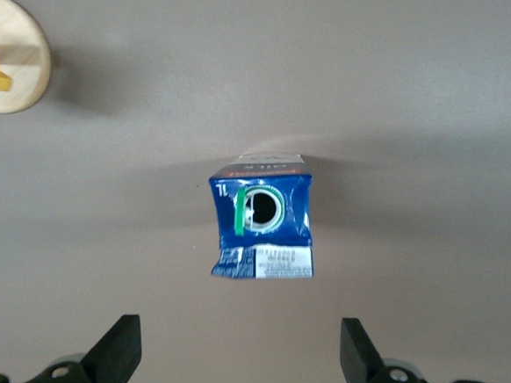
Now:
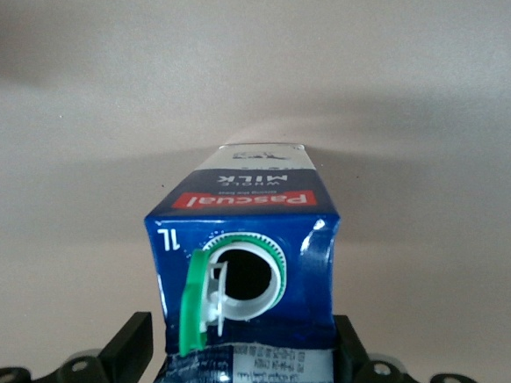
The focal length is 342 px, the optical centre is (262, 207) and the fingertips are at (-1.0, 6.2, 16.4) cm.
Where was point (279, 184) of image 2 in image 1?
[281, 168]
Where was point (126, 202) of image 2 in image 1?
[171, 198]
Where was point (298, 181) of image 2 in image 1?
[292, 166]
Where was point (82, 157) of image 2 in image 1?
[140, 165]
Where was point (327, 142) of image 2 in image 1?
[317, 152]
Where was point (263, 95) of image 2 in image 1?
[270, 119]
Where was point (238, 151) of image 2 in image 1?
[254, 156]
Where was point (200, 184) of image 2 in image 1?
[234, 168]
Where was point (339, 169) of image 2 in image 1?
[326, 171]
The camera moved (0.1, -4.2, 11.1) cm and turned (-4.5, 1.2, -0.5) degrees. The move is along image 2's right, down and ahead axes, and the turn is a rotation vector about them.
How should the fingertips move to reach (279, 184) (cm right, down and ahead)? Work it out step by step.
Match in image 1: (281, 168)
Lens distortion: small
With the camera's turn undone = (281, 168) rotated by (4.5, -1.2, 0.5) degrees = (274, 141)
Shift in y = 141 - 184 = -43 px
Pixels from centre = 141 - 207 = -66 px
Depth = (focal length * move down - pixels from centre * move ahead) / shift = (342 * (-4.2) - (-66) * 11.1) / (-43) = (-1436.4 - (-732.6)) / (-43) = -703.8 / (-43) = 16.4 cm
Right of the camera = (x - centre x) * depth / focal length = (279 - 262) * 16.4 / 342 = 0.8 cm
Down from the camera = (y - centre y) * depth / focal length = (184 - 207) * 16.4 / 342 = -1.1 cm
From the fingertips = (right, down, depth) - fingertips = (0.8, -1.1, 16.4) - (-1.0, 6.2, 16.4) = (1.8, -7.3, 0.0) cm
Would the fingertips close on that exact spot? no
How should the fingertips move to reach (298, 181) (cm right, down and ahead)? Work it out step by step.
Match in image 1: (292, 166)
Lens distortion: small
With the camera's turn undone = (292, 166) rotated by (4.5, -1.2, 0.5) degrees = (286, 139)
Shift in y = 139 - 181 = -42 px
Pixels from centre = 139 - 207 = -68 px
Depth = (focal length * move down - pixels from centre * move ahead) / shift = (342 * (-4.2) - (-68) * 11.1) / (-42) = (-1436.4 - (-754.8)) / (-42) = -681.6 / (-42) = 16.2 cm
Right of the camera = (x - centre x) * depth / focal length = (298 - 262) * 16.2 / 342 = 1.7 cm
Down from the camera = (y - centre y) * depth / focal length = (181 - 207) * 16.2 / 342 = -1.2 cm
From the fingertips = (right, down, depth) - fingertips = (1.7, -1.2, 16.2) - (-1.0, 6.2, 16.4) = (2.7, -7.4, -0.2) cm
Would the fingertips close on that exact spot? no
